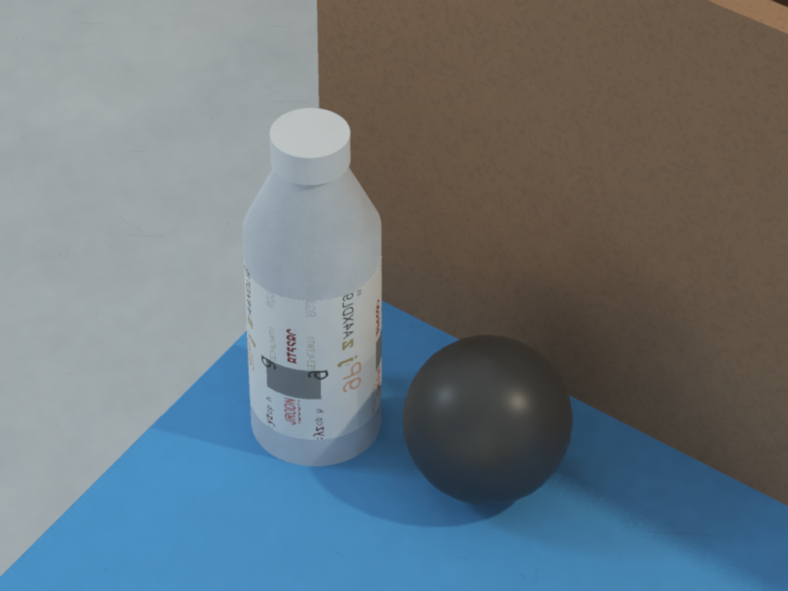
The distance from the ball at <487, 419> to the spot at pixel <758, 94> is 16.5 cm.
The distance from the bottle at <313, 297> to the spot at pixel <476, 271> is 10.7 cm.
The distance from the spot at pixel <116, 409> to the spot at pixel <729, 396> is 122.1 cm.
